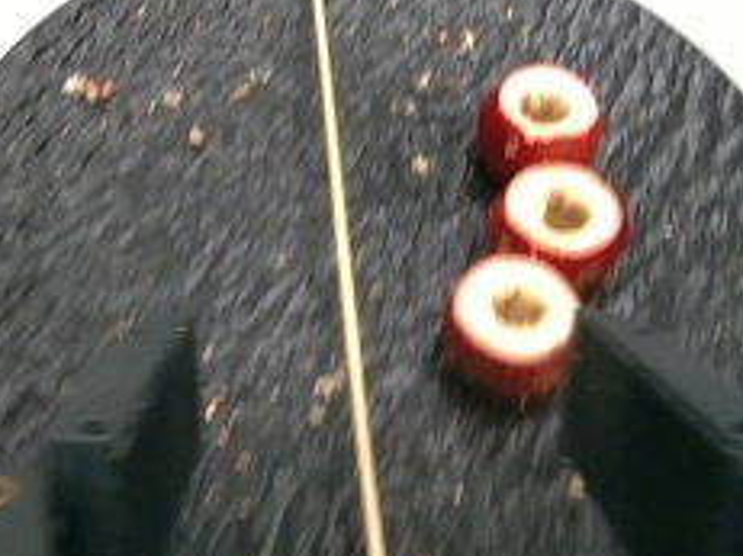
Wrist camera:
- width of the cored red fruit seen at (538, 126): 29 millimeters
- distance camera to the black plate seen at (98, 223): 168 millimeters
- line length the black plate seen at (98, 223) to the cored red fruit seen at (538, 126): 110 millimeters
